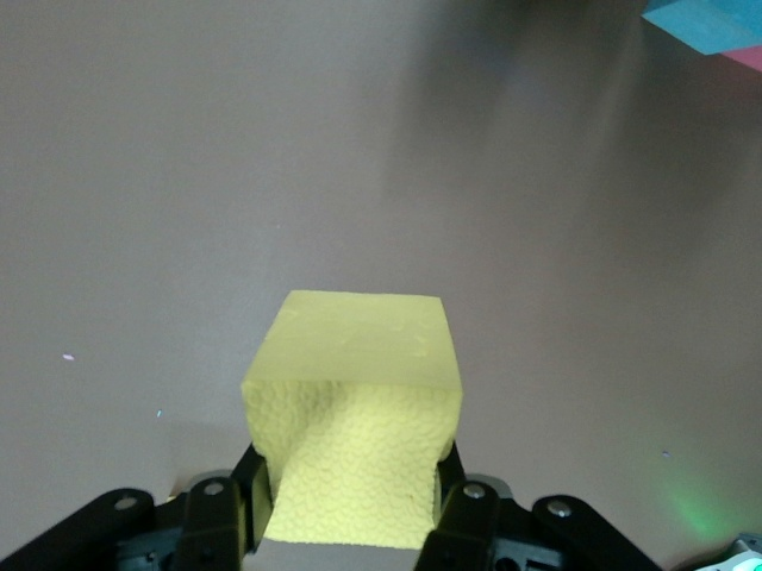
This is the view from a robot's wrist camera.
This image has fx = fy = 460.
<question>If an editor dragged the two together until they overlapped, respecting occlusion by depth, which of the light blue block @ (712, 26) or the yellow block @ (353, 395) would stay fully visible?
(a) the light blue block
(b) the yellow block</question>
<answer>b</answer>
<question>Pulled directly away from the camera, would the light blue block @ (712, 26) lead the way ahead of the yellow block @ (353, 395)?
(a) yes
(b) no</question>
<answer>a</answer>
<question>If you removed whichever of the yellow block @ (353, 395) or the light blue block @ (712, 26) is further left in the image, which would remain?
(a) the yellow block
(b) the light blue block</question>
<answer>b</answer>
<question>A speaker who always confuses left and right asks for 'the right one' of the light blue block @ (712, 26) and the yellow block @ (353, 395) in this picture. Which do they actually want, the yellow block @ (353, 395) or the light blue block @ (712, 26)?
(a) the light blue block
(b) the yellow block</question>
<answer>b</answer>
